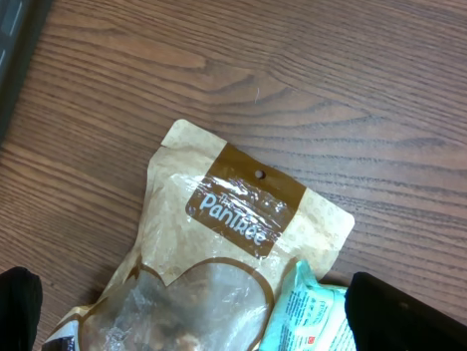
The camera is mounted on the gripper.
> Dragging the mouse pointer from the teal packet at <307, 327> to the brown Panitee snack pouch at <234, 220> in this image, which way would it move, left or right?
left
> Tallying items from right to left across the image, does the brown Panitee snack pouch at <234, 220> get tallied before the teal packet at <307, 327>?
no
